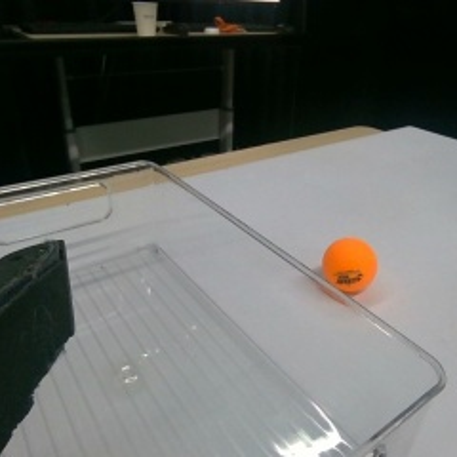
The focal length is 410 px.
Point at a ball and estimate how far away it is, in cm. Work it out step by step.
Position in the image: (349, 263)
Edge pixels: (329, 248), (373, 281)
Span in pixels = √((373 − 329)² + (281 − 248)²) = 55 px
Physical span ≈ 4.1 cm
Distance = focal length × physical span / span in pixels = 410 × 4.1 / 55 = 30.6 cm
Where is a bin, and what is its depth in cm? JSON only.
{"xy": [157, 343], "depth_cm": 26.5}
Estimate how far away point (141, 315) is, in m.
0.289
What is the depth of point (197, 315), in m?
0.290
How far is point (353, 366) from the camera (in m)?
0.202
